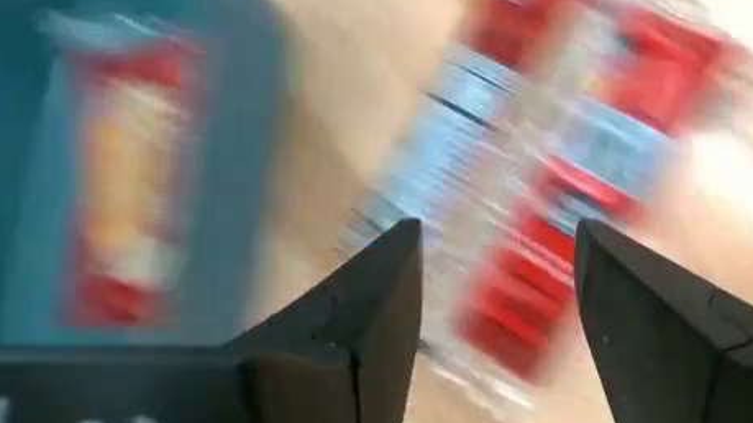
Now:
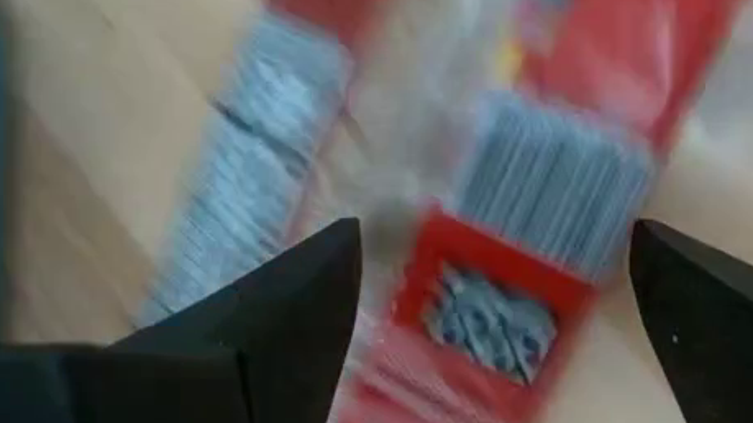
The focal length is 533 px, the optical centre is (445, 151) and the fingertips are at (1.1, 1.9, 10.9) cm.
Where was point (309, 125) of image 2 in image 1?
[486, 105]
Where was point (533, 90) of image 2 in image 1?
[612, 102]
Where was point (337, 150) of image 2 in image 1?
[504, 121]
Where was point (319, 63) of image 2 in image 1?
[494, 76]
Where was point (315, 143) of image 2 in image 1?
[490, 114]
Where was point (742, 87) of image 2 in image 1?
[706, 106]
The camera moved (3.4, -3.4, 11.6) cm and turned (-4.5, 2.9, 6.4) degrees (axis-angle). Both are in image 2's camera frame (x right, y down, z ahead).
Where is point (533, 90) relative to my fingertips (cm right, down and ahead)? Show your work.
Same point in image 1: (612, 102)
Lens distortion: small
With the camera's turn undone = (612, 102) rotated by (4.5, -2.9, -6.4) degrees = (576, 44)
Parallax in y = 44 - 90 = -46 px
Pixels from centre = 44 - 151 = -107 px
Depth = (focal length * move down - pixels from centre * move ahead) / parallax = (533 * (-3.4) - (-107) * 11.6) / (-46) = (-1812.2 - (-1241.2)) / (-46) = -571 / (-46) = 12.4 cm
Right of the camera = (x - centre x) * depth / focal length = (533 - 445) * 12.4 / 533 = 2.0 cm
Down from the camera = (y - centre y) * depth / focal length = (90 - 151) * 12.4 / 533 = -1.4 cm
Offset = (right, down, depth) - fingertips = (2.0, -1.4, 12.4) - (1.1, 1.9, 10.9) = (0.9, -3.3, 1.5) cm
Between the fingers? no
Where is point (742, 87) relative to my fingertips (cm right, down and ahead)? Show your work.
Same point in image 1: (706, 106)
Lens distortion: small
With the camera's turn undone = (706, 106) rotated by (4.5, -2.9, -6.4) degrees = (667, 38)
Parallax in x = 667 - 742 = -75 px
Pixels from centre = 667 - 445 = 222 px
Depth = (focal length * move right - pixels from centre * move ahead) / parallax = (533 * 3.4 - 222 * 11.6) / (-75) = (1812.2 - 2575.2) / (-75) = -763 / (-75) = 10.2 cm
Right of the camera = (x - centre x) * depth / focal length = (742 - 445) * 10.2 / 533 = 5.7 cm
Down from the camera = (y - centre y) * depth / focal length = (87 - 151) * 10.2 / 533 = -1.2 cm
Offset = (right, down, depth) - fingertips = (5.7, -1.2, 10.2) - (1.1, 1.9, 10.9) = (4.6, -3.1, -0.7) cm
Between the fingers? no
